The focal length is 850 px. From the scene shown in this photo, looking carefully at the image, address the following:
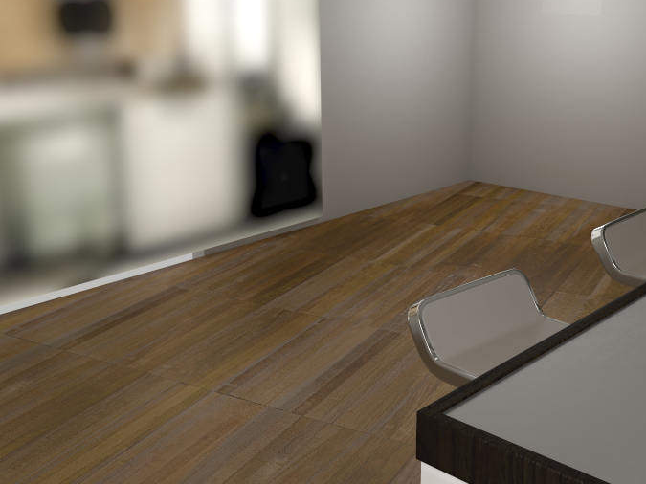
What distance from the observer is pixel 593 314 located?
1.09m

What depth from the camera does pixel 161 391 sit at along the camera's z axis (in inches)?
133

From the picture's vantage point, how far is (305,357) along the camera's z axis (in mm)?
3665

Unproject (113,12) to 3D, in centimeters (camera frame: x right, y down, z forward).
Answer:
(-106, -116, 426)

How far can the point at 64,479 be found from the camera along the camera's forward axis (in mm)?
2795

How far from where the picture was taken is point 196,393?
3357 millimetres

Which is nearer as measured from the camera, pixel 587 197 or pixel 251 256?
pixel 251 256

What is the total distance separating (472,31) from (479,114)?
65 cm

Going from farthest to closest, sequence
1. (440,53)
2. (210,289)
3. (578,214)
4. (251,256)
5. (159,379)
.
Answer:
(440,53) → (578,214) → (251,256) → (210,289) → (159,379)

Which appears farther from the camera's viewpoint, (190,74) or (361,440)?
(190,74)

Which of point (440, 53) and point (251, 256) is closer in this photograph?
point (251, 256)

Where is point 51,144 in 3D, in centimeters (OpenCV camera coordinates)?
(-134, -48, 417)

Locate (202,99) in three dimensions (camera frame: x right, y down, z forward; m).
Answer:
(-0.68, -0.81, 4.76)

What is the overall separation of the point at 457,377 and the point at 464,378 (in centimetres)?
2

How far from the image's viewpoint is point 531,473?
77cm

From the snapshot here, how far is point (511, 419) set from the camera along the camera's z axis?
845 millimetres

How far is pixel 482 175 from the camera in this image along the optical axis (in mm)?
6747

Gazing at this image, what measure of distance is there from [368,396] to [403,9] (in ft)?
11.2

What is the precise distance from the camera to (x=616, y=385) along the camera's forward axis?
91 cm

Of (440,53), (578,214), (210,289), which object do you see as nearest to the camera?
(210,289)

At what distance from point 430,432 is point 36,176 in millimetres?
3665

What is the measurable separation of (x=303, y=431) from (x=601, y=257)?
1.24 metres

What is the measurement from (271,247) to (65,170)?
1.40 metres
